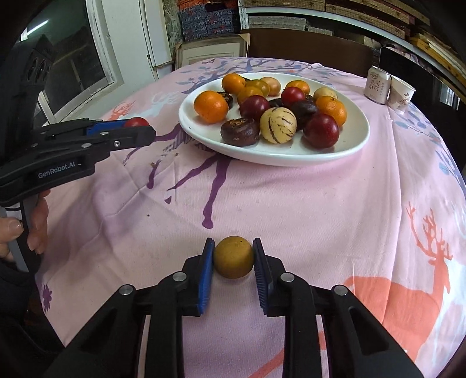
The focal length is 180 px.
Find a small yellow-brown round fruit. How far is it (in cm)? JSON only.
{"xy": [234, 257], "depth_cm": 10.3}
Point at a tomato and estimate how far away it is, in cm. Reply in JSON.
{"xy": [136, 121], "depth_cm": 13.6}
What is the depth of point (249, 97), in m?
0.191
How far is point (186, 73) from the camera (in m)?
0.457
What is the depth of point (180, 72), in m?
0.468
